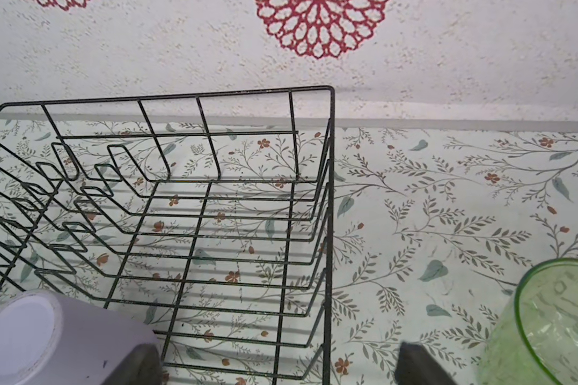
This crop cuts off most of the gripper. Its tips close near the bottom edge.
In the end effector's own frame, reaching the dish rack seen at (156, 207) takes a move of 16.2 cm left, 18.6 cm down and 34.8 cm forward.
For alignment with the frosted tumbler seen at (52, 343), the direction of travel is left.
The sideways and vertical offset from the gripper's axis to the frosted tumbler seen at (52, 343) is 14.2 cm left and 11.4 cm down.
